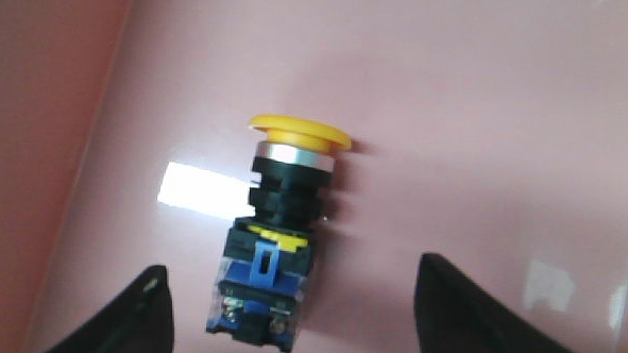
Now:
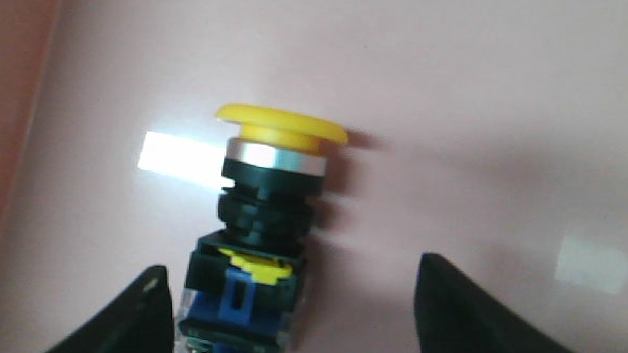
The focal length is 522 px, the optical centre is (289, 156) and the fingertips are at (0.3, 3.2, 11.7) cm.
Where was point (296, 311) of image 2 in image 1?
[310, 277]
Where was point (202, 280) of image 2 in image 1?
[237, 250]
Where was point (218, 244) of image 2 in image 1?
[250, 223]
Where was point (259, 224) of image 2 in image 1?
[282, 208]
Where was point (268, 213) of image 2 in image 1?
[289, 199]
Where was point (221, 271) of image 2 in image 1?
[252, 243]
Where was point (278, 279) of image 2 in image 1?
[298, 247]
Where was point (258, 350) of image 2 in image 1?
[280, 305]
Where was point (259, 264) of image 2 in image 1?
[283, 235]
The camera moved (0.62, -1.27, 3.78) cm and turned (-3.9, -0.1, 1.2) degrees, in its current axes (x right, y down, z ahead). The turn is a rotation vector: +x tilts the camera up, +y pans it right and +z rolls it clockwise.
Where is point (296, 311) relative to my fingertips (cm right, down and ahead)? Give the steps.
Same point in image 1: (310, 277)
Lens distortion: small
Corrected for the turn = (310, 277) rotated by (3.9, 0.1, -1.2) degrees = (313, 240)
Parallax in y = 240 - 311 = -71 px
Pixels from centre = 240 - 156 = 84 px
Depth = (focal length * move down - pixels from centre * move ahead) / parallax = (522 * (-1.27) - 84 * 3.78) / (-71) = (-662.94 - 317.52) / (-71) = -980.46 / (-71) = 13.8 cm
Right of the camera = (x - centre x) * depth / focal length = (296 - 289) * 13.8 / 522 = 0.2 cm
Down from the camera = (y - centre y) * depth / focal length = (311 - 156) * 13.8 / 522 = 4.1 cm
From the fingertips = (right, down, depth) - fingertips = (0.2, 4.1, 13.8) - (0.3, 3.2, 11.7) = (-0.1, 0.9, 2.1) cm
Between the fingers? no
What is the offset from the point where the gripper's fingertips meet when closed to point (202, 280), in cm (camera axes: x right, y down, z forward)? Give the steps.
Same point in image 1: (237, 250)
Lens distortion: small
Corrected for the turn = (237, 250) rotated by (3.9, 0.1, -1.2) degrees = (240, 215)
Parallax in y = 215 - 280 = -65 px
Pixels from centre = 215 - 156 = 59 px
Depth = (focal length * move down - pixels from centre * move ahead) / parallax = (522 * (-1.27) - 59 * 3.78) / (-65) = (-662.94 - 223.02) / (-65) = -885.96 / (-65) = 13.6 cm
Right of the camera = (x - centre x) * depth / focal length = (202 - 289) * 13.6 / 522 = -2.3 cm
Down from the camera = (y - centre y) * depth / focal length = (280 - 156) * 13.6 / 522 = 3.2 cm
From the fingertips = (right, down, depth) - fingertips = (-2.3, 3.2, 13.6) - (0.3, 3.2, 11.7) = (-2.6, 0.0, 1.9) cm
Between the fingers? no
